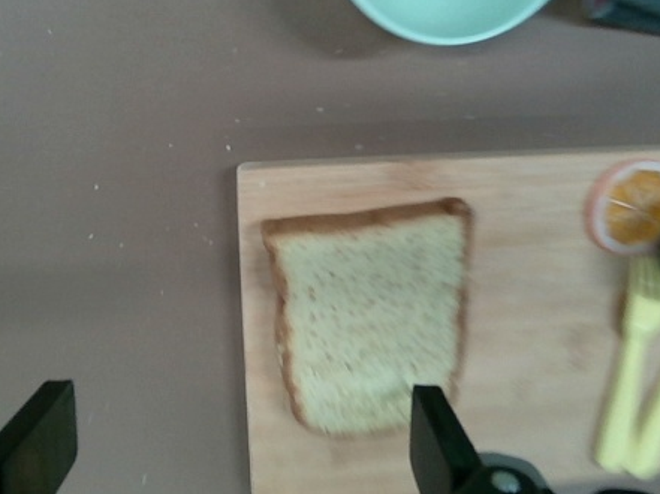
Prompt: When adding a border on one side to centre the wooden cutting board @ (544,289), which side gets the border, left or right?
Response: right

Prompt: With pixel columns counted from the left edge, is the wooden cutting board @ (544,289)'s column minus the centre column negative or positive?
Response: positive

